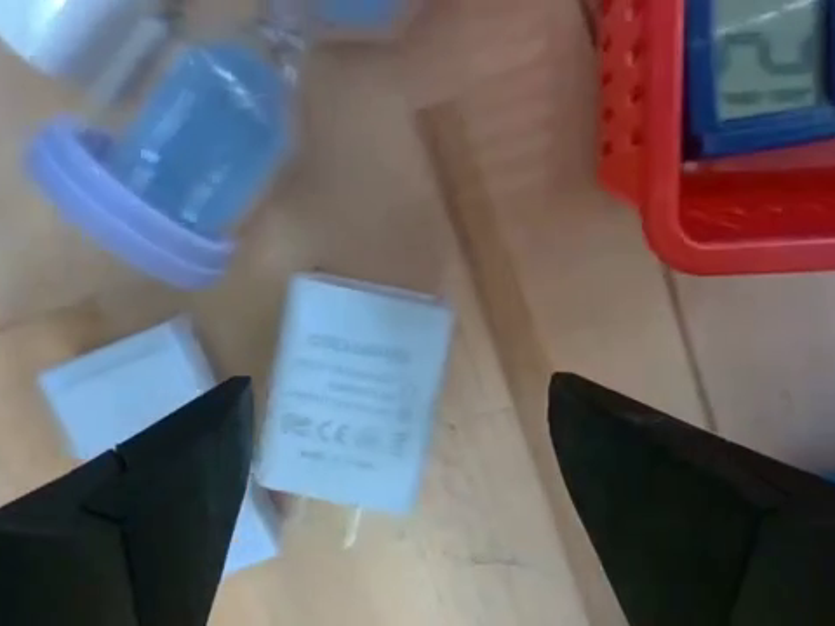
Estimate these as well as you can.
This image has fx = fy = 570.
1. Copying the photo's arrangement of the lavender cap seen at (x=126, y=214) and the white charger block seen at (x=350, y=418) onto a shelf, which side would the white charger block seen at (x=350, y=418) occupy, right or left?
right
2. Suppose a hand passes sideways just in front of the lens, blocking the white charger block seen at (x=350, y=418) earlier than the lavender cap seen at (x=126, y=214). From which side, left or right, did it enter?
right
